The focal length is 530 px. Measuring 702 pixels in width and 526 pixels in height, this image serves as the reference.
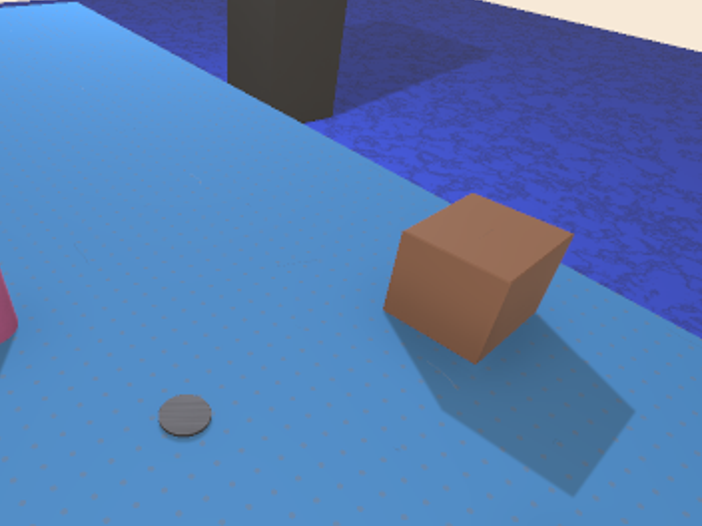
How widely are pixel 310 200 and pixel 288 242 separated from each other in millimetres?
67

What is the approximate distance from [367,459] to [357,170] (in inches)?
12.20

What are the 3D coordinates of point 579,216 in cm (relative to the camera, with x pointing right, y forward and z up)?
(72.4, 195.8, 13.4)

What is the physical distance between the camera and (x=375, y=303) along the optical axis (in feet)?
1.107

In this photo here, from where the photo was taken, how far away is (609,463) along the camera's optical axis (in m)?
0.260

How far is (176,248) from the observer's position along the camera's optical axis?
358mm

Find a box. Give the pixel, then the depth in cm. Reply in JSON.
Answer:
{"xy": [473, 273], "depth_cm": 28.5}

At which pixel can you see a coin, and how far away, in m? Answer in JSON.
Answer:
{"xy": [184, 415], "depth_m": 0.237}

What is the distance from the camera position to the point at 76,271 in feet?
1.050

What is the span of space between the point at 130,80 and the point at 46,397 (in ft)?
1.643

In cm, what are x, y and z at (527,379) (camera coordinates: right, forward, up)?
(9.2, 30.0, -6.4)

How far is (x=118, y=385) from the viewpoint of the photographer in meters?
0.248

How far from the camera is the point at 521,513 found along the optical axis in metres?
0.228

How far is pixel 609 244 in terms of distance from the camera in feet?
5.974

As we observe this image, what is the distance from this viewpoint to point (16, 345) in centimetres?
25.9
